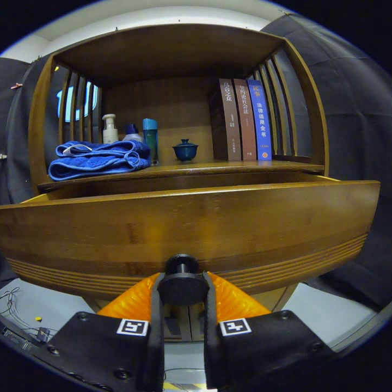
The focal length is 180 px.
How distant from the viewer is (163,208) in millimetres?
119

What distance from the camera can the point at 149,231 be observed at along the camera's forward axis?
0.399 ft

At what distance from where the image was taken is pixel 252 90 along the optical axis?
0.43 metres

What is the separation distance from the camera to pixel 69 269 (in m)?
0.12

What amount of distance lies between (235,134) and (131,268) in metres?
0.46

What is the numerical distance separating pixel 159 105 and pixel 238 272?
2.304 feet

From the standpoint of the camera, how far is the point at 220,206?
12.2 cm

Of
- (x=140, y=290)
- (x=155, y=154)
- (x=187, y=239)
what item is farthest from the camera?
(x=155, y=154)

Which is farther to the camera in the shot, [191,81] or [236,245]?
[191,81]

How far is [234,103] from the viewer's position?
0.45 m

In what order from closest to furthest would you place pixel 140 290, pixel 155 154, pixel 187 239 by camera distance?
1. pixel 140 290
2. pixel 187 239
3. pixel 155 154

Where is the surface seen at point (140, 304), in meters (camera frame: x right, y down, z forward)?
(-0.031, 0.070, 0.080)

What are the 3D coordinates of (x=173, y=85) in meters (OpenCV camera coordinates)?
(-0.083, -0.515, 0.590)

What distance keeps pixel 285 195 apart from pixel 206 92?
0.68m

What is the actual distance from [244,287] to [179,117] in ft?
2.21

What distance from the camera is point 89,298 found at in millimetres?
128

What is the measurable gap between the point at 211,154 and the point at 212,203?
1.958 feet

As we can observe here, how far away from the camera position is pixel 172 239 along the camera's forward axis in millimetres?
124

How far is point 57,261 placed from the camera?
0.12m

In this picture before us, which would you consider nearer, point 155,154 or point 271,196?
point 271,196

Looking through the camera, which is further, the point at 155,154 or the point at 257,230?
the point at 155,154

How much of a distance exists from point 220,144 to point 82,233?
51.1cm

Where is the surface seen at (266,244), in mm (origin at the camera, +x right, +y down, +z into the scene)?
(59, 45, 134)
